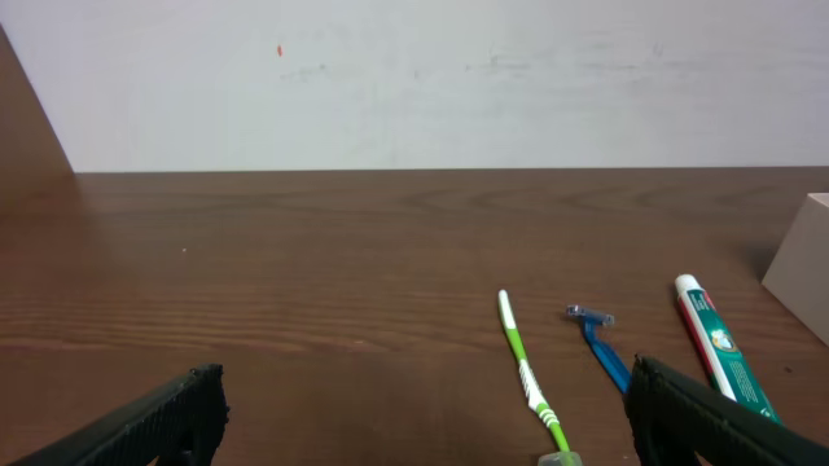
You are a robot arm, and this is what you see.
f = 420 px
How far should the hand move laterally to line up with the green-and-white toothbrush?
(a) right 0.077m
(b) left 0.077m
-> (a)
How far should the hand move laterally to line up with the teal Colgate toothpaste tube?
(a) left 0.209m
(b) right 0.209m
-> (b)
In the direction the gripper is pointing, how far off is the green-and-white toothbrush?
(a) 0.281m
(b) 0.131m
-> (b)
